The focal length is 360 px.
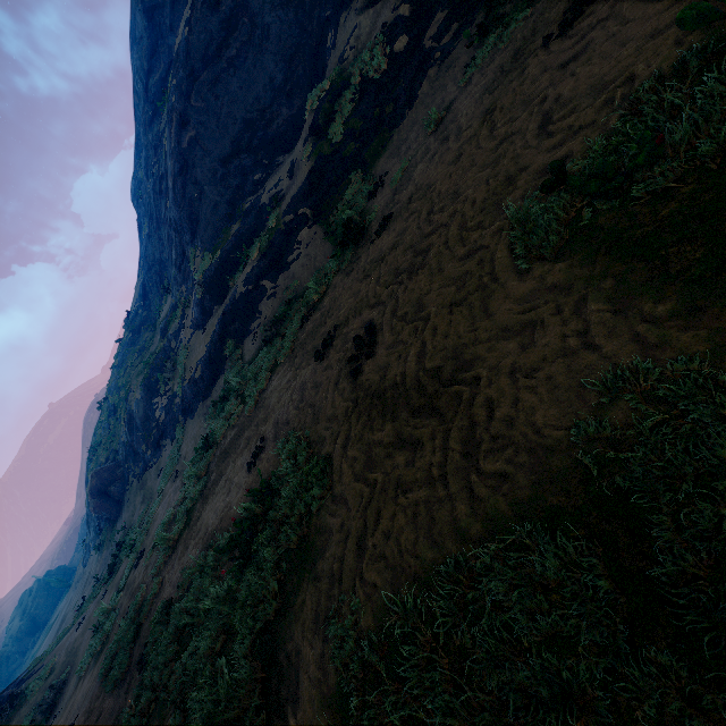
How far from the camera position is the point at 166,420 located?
21000 millimetres

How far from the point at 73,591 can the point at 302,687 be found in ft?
153

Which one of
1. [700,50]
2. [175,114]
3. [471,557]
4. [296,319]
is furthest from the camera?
[175,114]

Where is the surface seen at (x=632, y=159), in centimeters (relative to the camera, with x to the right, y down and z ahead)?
(198, -150, 267)

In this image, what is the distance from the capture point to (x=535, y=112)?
14.7 ft

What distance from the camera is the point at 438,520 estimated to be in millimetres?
2658

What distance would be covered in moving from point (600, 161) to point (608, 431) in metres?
2.05

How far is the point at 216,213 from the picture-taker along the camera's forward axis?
60.2 feet

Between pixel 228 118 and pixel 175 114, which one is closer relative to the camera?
pixel 228 118

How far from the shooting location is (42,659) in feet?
55.9

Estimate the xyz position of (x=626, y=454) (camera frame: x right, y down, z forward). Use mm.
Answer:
(1358, 470, 1869)

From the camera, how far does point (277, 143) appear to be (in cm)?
1689

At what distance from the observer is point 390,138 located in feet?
34.1

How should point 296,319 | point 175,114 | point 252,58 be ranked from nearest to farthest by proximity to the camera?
point 296,319, point 252,58, point 175,114

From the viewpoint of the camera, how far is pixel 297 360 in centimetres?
816

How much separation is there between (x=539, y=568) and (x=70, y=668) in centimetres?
1946

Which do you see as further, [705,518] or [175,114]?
[175,114]

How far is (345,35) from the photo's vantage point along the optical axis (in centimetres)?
1292

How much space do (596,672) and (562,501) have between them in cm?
74

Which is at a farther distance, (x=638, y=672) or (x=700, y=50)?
(x=700, y=50)

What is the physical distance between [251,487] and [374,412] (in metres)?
3.70

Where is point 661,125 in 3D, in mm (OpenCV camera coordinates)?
(2100, -1670, 2551)

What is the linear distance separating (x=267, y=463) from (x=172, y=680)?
10.2 ft
